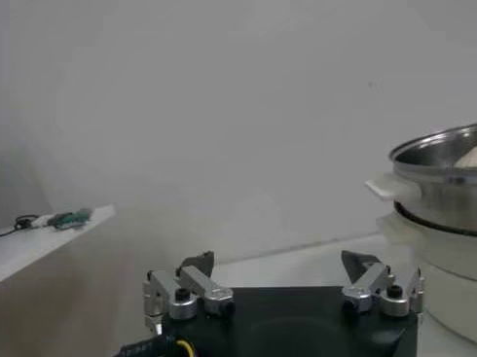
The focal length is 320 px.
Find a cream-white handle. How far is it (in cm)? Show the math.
Location: (391, 188)
Opposite edges: (366, 185), (419, 189)
Apparent size = √((419 - 366)² + (189 - 185)²) = 53 px
Actual size ≈ 6.8 cm
Distance from the camera = focal length × actual size / apparent size = 320 × 6.8 / 53 = 41.1 cm
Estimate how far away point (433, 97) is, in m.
0.67
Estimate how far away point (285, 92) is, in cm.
68.5
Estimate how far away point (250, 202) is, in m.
0.75
